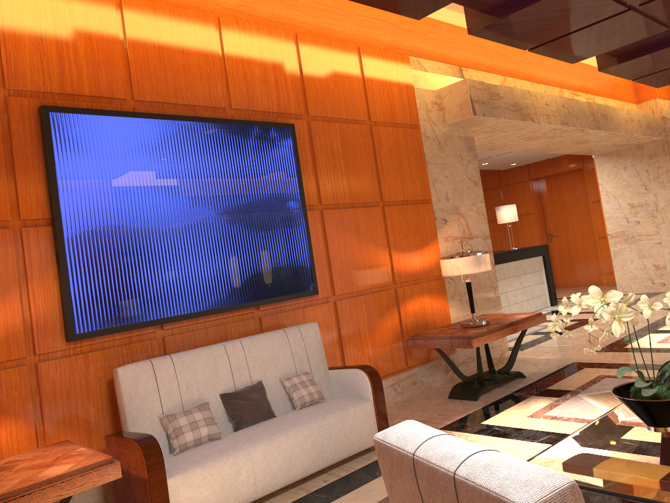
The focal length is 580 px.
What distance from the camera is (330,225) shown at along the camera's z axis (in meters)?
5.10

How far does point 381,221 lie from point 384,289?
65cm

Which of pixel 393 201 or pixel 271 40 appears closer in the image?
pixel 271 40

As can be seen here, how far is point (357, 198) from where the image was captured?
538 cm

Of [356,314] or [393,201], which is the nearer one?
[356,314]

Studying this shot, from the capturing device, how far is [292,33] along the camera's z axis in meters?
5.12

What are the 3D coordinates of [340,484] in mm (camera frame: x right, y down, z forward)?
(35, 1593, 3611)

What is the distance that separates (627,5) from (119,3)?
4401 millimetres

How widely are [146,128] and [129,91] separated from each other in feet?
0.96

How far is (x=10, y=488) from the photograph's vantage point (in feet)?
8.22

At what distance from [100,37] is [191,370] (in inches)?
91.1

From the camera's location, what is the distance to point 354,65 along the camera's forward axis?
562 centimetres

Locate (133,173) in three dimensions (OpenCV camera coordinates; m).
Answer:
(-1.35, -0.36, 3.89)

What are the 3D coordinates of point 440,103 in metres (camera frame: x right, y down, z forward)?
(1.20, -1.42, 6.57)

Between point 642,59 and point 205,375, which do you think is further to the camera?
point 642,59

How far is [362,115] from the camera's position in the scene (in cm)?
559

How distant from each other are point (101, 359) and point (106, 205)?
3.19ft

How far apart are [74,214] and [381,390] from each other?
7.84 ft

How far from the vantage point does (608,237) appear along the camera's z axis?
11351mm

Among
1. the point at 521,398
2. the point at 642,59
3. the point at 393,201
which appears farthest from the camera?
the point at 642,59

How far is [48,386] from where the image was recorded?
3.40 meters

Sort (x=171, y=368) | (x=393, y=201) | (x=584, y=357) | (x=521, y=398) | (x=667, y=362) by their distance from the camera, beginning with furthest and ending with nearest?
(x=584, y=357)
(x=393, y=201)
(x=521, y=398)
(x=171, y=368)
(x=667, y=362)

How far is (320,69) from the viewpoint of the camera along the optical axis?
17.4 feet
